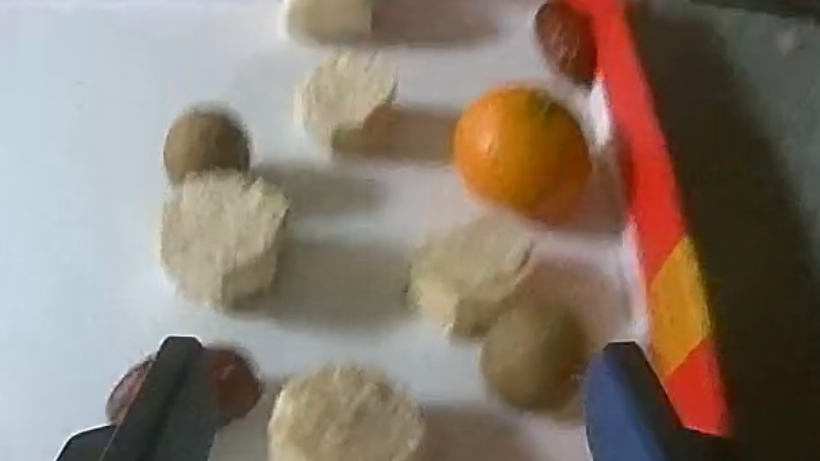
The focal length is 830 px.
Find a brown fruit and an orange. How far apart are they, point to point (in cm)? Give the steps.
Brown fruit: at (208, 137), depth ≈ 18.8 cm
Orange: at (524, 154), depth ≈ 18.9 cm
Gap across the image ≈ 7.2 cm
Depth gap = 18.9 − 18.8 = 0.1 cm
Total distance = √(gap across the image² + depth gap²) = √(7.2² + 0.1²) = 7.2 cm
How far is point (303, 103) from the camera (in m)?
0.210
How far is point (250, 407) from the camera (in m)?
0.155
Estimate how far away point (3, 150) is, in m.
0.210
